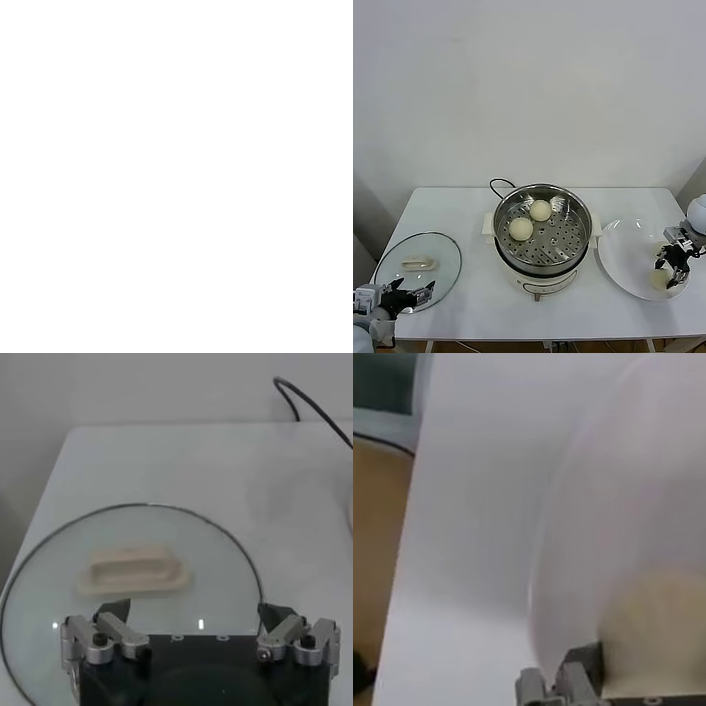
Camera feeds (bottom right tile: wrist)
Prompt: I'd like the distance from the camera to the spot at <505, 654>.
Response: 26 centimetres

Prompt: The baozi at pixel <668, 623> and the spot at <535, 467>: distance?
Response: 11 centimetres

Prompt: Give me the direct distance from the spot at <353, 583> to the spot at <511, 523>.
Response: 98 centimetres

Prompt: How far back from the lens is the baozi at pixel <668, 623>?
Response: 22 centimetres

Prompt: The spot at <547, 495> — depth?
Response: 26 centimetres

